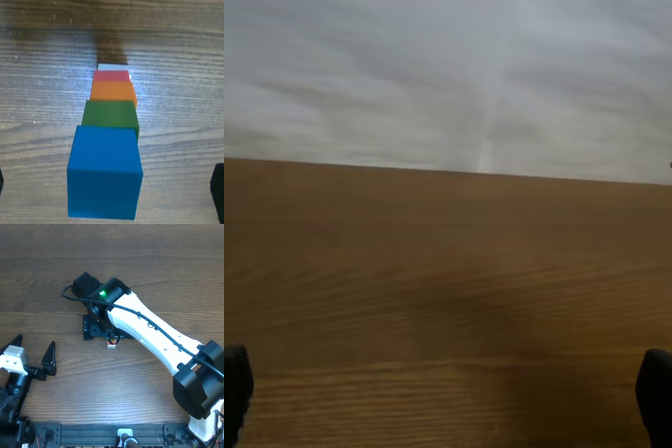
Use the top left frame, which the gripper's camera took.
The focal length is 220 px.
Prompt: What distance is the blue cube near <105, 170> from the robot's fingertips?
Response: About 0.014 metres.

